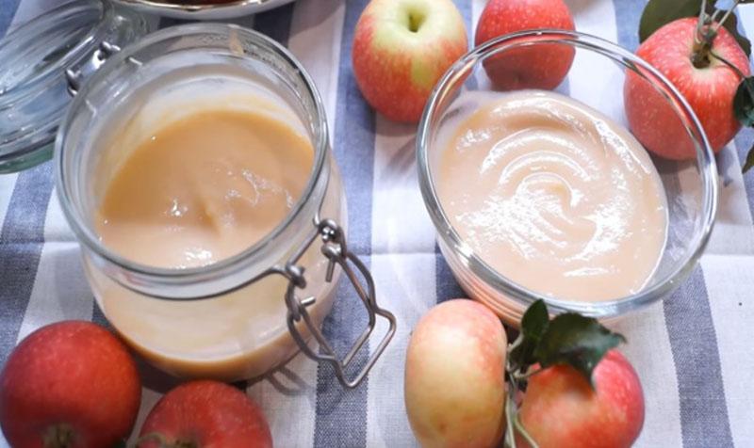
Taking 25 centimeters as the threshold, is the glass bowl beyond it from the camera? yes
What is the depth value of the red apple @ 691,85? About 53.7 centimeters from the camera.
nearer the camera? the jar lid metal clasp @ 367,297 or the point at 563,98 Looks like the jar lid metal clasp @ 367,297.
